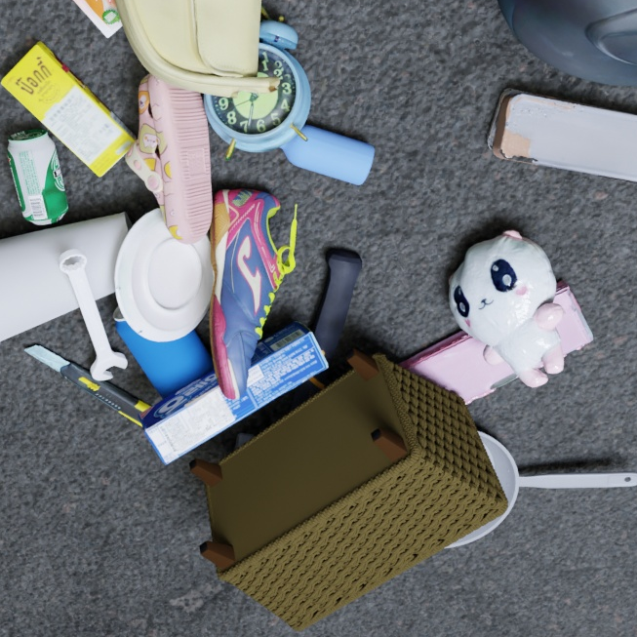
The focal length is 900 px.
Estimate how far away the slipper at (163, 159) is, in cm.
98.5
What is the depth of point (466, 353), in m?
1.109
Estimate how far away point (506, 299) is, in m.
0.990
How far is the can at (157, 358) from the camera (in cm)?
109.4
